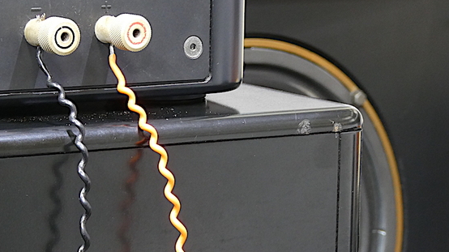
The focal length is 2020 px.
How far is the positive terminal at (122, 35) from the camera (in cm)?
104.8
